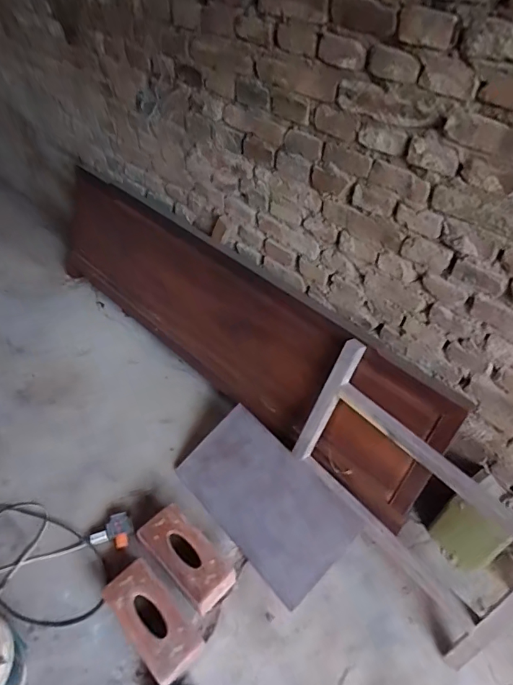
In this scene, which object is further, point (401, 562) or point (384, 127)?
point (401, 562)

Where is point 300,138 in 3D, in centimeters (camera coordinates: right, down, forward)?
(11.2, -52.5, 117.4)

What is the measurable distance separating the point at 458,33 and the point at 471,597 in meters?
1.36

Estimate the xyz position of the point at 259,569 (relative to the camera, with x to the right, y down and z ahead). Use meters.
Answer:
(0.008, 0.634, 1.274)

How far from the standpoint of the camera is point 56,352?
5.918 feet

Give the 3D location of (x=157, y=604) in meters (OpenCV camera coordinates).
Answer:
(-0.241, 0.634, 1.105)

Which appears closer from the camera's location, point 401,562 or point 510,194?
point 510,194

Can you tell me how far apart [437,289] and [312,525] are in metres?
0.73

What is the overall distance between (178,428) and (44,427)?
458 mm

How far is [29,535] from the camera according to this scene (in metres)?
1.31

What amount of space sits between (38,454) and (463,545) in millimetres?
1337

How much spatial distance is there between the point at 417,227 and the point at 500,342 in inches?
12.80

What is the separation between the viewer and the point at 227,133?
131.3cm

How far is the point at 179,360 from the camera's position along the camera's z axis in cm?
183.0

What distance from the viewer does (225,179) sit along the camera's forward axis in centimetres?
144.5

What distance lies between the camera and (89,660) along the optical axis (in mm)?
1107

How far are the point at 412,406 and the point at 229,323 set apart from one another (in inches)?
30.31

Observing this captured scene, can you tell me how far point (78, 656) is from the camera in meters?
1.11

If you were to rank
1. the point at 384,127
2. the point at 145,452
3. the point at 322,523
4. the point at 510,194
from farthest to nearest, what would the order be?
the point at 145,452, the point at 322,523, the point at 384,127, the point at 510,194

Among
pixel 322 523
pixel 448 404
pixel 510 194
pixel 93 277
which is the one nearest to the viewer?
pixel 510 194

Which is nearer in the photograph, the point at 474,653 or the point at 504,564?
the point at 474,653

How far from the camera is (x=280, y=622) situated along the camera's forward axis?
46.34 inches

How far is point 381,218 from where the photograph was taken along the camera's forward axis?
43.40 inches
